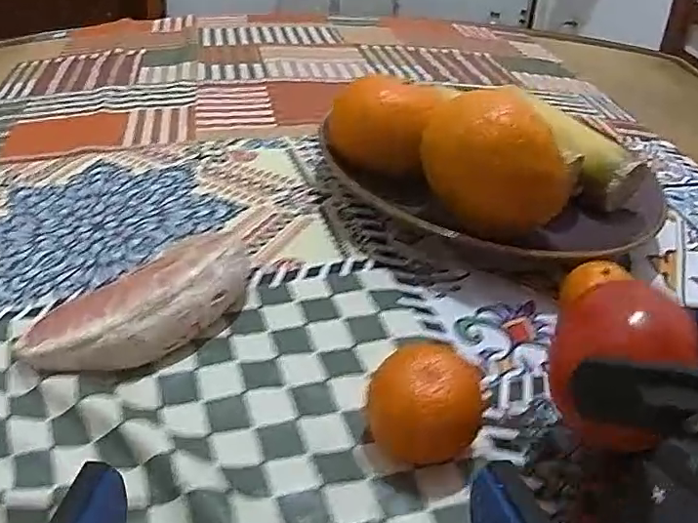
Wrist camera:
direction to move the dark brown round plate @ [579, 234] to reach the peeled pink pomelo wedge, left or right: left
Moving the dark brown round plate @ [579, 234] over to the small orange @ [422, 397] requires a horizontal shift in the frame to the left.
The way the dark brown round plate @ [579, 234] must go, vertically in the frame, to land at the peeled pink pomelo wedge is down.
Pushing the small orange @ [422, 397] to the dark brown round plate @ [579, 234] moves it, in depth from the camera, farther
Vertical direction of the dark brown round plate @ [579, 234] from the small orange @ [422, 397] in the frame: up
